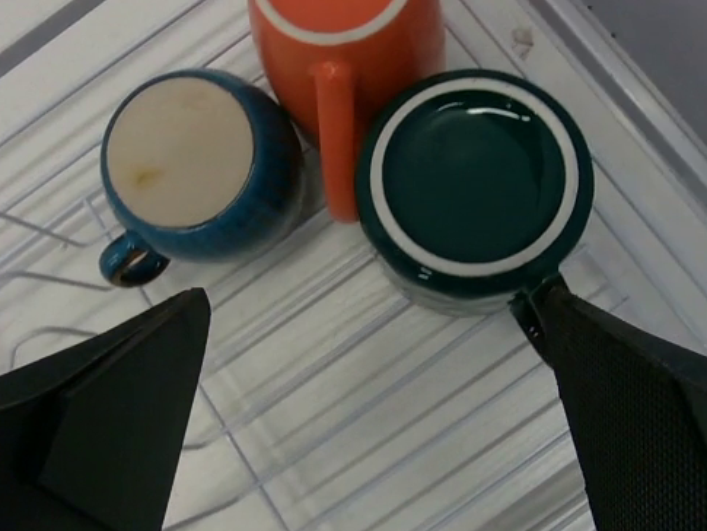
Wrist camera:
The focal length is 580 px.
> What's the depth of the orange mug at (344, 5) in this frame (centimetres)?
18.9 centimetres
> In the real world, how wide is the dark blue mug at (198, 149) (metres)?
0.080 metres
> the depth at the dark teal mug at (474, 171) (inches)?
7.6 inches
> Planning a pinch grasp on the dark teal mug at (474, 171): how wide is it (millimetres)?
79 millimetres
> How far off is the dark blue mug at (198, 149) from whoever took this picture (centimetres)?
22.9 centimetres
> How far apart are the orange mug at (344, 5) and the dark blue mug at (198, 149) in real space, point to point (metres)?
0.084 metres
